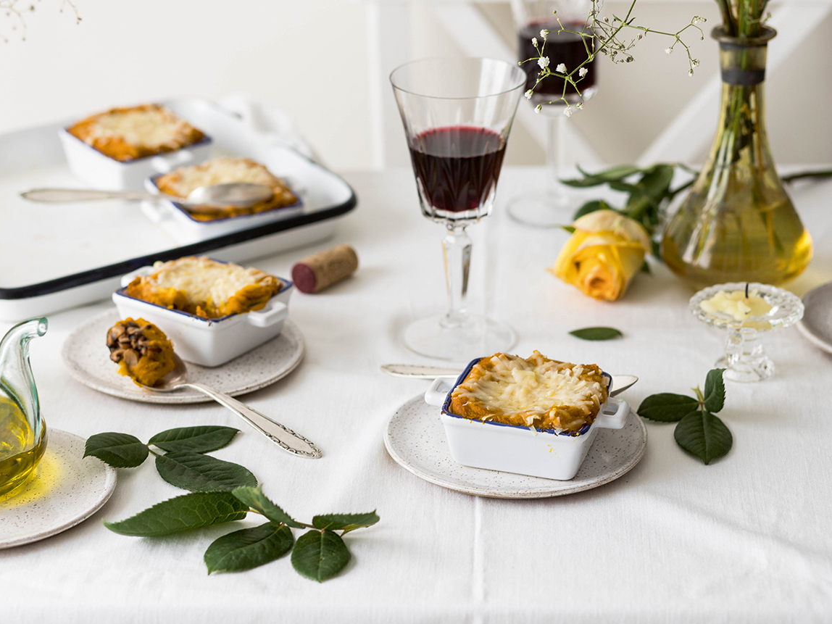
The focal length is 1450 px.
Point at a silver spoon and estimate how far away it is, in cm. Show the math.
Location: (448, 371)
Opposite edges: (381, 369), (635, 383)
Span in the image = sqrt((635 - 381)^2 + (383 - 369)^2) = 254 px
Real span ≈ 15.8 cm
Depth = focal length * real span / span in the image = 1450 * 15.8 / 254 = 90.2 cm
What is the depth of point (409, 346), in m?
0.956
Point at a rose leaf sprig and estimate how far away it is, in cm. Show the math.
Location: (225, 505)
Opposite edges: (88, 442), (347, 563)
Span in the image = sqrt((347 - 88)^2 + (563 - 442)^2) = 286 px
Real span ≈ 14.9 cm
Depth = focal length * real span / span in the image = 1450 * 14.9 / 286 = 75.5 cm
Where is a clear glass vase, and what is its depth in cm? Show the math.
Location: (739, 188)
Opposite edges: (733, 280), (744, 38)
Span in the image = sqrt((744 - 733)^2 + (280 - 38)^2) = 242 px
Real span ≈ 16.4 cm
Depth = focal length * real span / span in the image = 1450 * 16.4 / 242 = 98.3 cm
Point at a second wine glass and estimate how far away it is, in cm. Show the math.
Location: (457, 179)
Opposite edges: (457, 58), (457, 357)
Span in the image = 357 - 58 = 299 px
Real span ≈ 19.1 cm
Depth = focal length * real span / span in the image = 1450 * 19.1 / 299 = 92.6 cm
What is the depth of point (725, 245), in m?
0.984
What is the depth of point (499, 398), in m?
0.794
